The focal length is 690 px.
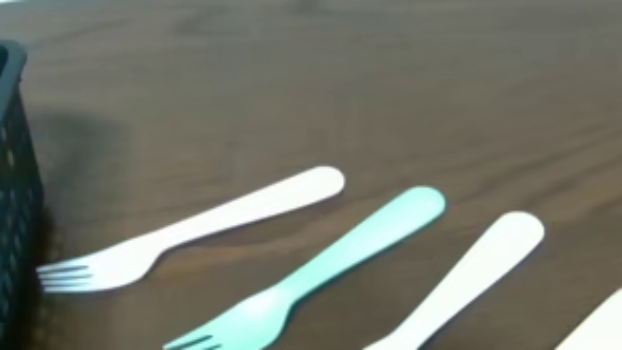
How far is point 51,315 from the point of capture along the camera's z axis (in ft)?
0.99

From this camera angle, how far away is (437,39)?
48.9cm

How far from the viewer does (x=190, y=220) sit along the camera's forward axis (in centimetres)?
34.7

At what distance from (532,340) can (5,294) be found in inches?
8.69

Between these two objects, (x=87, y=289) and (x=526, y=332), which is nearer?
(x=526, y=332)

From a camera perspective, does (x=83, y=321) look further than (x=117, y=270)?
No

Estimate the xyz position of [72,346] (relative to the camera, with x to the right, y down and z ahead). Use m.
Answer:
(-0.103, 0.074, 0.287)

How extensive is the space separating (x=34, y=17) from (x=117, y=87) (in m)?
0.15

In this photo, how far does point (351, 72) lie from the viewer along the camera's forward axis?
1.501 ft

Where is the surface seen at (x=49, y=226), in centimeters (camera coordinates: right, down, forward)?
(-13.7, 2.7, 35.0)

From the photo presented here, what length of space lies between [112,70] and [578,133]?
0.30m

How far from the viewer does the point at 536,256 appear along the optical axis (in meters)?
0.32

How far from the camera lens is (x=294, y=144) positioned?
1.304ft

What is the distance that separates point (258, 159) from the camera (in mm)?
388

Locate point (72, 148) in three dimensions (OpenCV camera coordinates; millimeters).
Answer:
(-143, -15, 405)

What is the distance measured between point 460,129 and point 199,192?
0.15m

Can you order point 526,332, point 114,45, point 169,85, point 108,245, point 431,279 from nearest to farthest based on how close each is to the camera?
point 526,332 < point 431,279 < point 108,245 < point 169,85 < point 114,45

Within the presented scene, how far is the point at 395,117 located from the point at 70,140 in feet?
0.64

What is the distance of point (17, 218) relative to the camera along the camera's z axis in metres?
0.30

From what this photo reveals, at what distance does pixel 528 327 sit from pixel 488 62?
8.81 inches

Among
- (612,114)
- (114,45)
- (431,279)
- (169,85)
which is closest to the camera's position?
(431,279)

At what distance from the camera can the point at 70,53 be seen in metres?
0.50

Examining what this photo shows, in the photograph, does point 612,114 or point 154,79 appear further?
point 154,79
